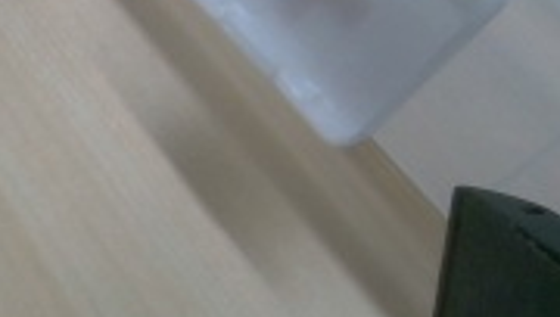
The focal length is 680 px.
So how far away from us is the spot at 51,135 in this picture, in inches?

The spot at 51,135 sits about 8.0 in away.

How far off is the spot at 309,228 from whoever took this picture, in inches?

Close to 8.2 in.

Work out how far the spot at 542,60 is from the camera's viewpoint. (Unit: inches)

Approximately 9.8 in.

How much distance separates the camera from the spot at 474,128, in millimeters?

Close to 233 mm.

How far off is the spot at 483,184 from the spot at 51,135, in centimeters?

I'd say 13.5 cm.

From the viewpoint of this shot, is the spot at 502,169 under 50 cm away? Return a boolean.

True

